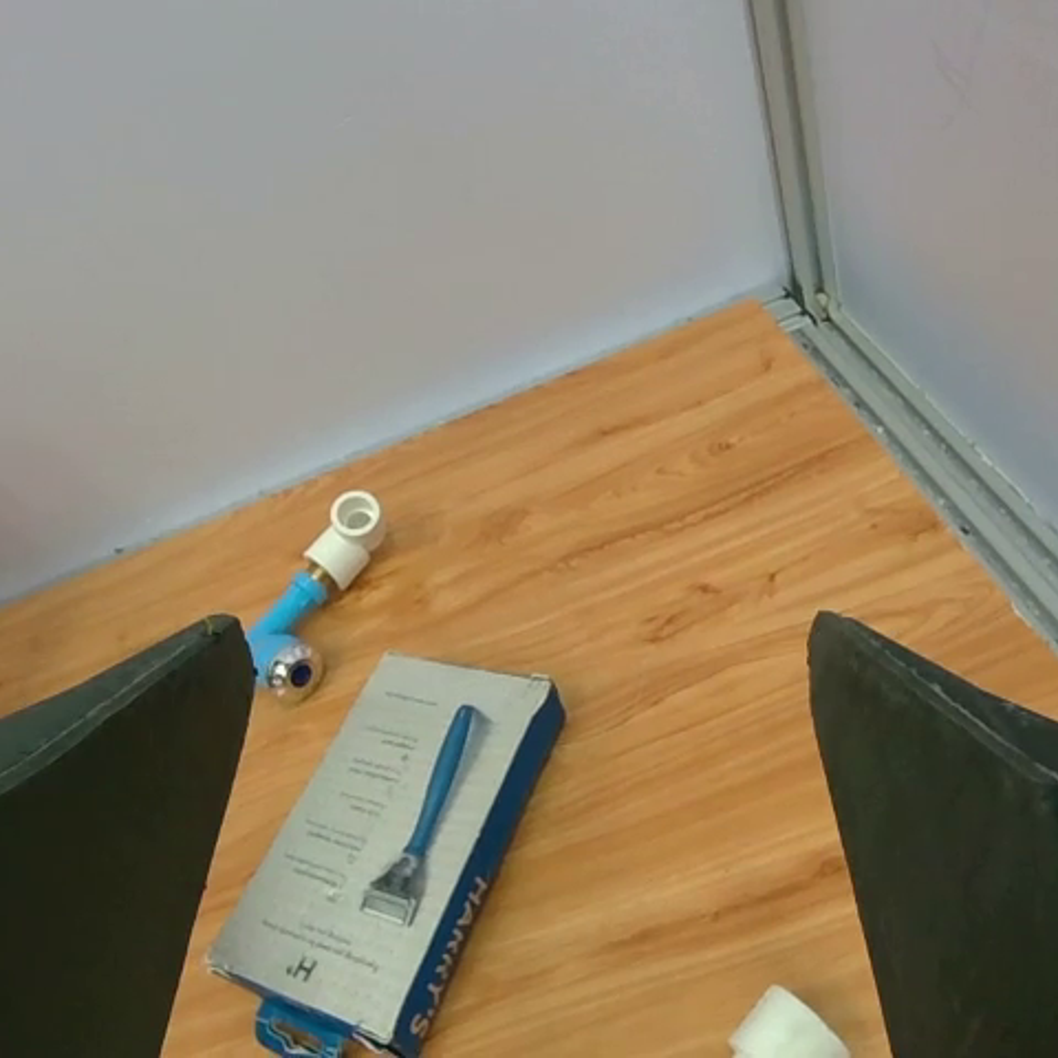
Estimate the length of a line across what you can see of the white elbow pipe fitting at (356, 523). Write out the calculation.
Physical size ≈ 6.0 cm
Edge pixels: (325, 571), (374, 498)
Apparent size = √((374 − 325)² + (571 − 498)²) = 88 px
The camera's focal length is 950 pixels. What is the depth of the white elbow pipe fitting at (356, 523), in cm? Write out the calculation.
Depth = focal length × physical size / apparent size = 950 × 6.0 / 88 = 64.8 cm
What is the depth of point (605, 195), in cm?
70.7
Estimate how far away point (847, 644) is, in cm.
12.8
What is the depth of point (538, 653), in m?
0.57
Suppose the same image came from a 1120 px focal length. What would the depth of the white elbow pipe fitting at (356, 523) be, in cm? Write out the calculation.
Depth = focal length × physical size / apparent size = 1120 × 6.0 / 88 = 76.4 cm
